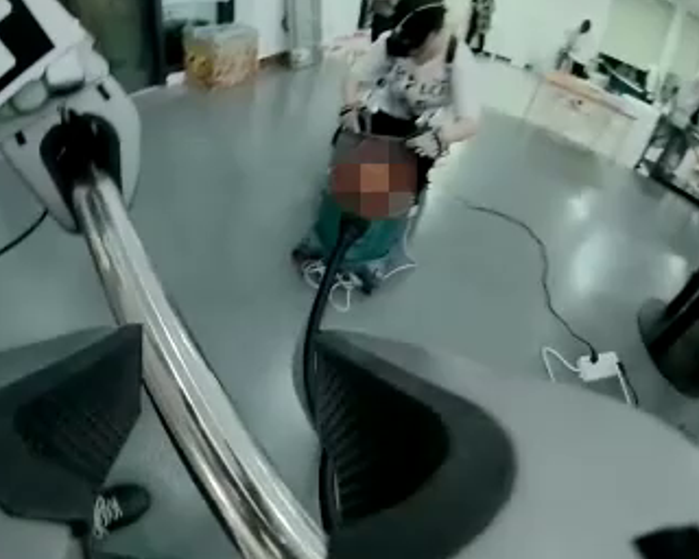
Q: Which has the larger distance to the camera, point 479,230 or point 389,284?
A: point 479,230
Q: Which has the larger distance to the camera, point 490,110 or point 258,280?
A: point 490,110
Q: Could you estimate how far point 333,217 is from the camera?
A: 1.23 meters
